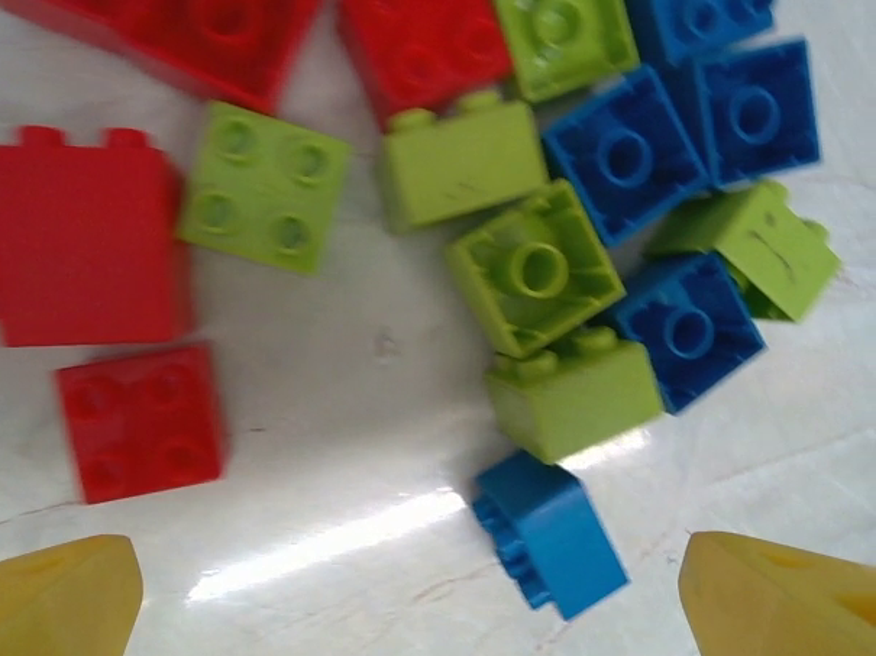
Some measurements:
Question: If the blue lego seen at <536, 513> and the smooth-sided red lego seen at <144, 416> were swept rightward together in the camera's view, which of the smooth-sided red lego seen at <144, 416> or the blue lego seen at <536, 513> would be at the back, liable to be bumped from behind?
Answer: The smooth-sided red lego.

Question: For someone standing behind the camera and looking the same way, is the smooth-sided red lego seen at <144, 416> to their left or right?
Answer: Left.

